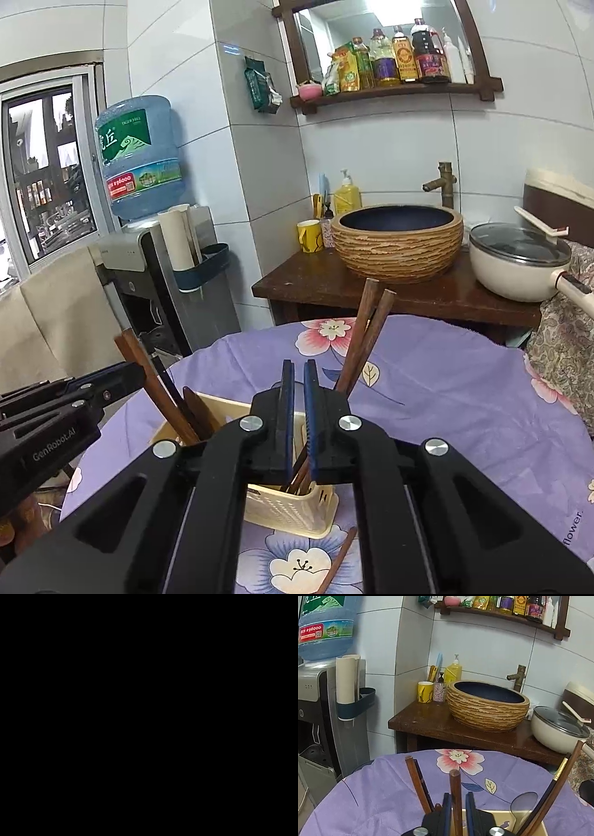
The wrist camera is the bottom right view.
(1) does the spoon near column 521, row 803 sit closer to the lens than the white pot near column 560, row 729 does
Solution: yes
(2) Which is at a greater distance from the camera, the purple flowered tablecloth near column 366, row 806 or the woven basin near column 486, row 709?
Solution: The woven basin is further.
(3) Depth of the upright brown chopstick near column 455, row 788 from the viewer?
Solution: Estimated at 11.3 centimeters.
